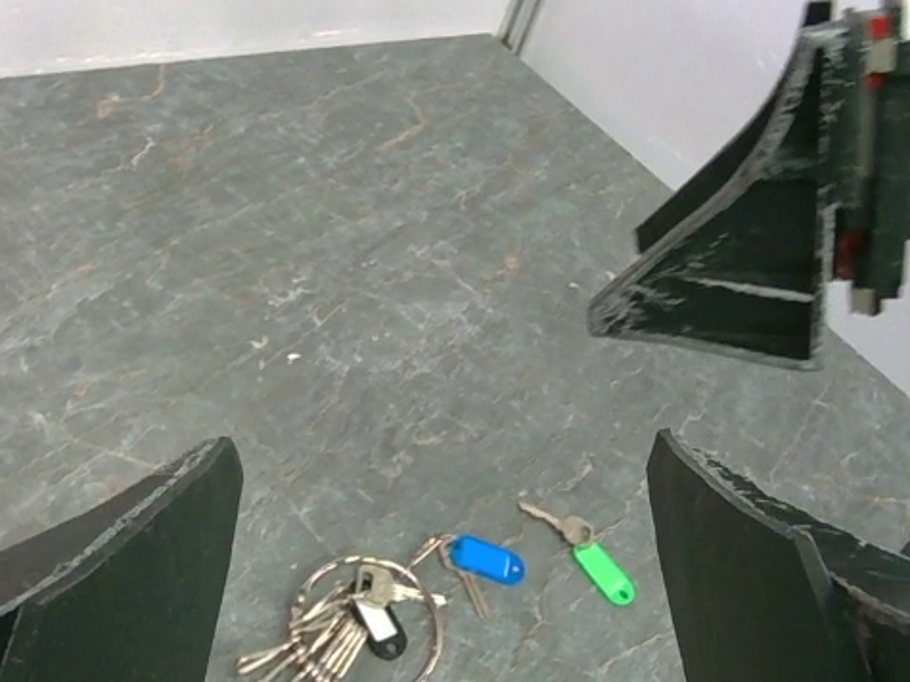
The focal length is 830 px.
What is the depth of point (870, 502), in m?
0.645
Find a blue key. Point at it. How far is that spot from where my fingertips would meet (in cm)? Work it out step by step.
Where the fingertips would meet: at (446, 458), depth ≈ 14.9 cm
Blue key: at (485, 558), depth ≈ 49.7 cm
Forward = object depth − fingertip depth = 49.7 − 14.9 = 34.8 cm
Right of the fingertips ≈ 2.0 cm
Down from the fingertips ≈ 10.4 cm
Straight-line distance = √(forward² + right² + down²) = √(34.8² + 2.0² + 10.4²) = 36.4 cm
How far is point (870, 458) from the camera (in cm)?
68.2
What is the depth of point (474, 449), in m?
0.558
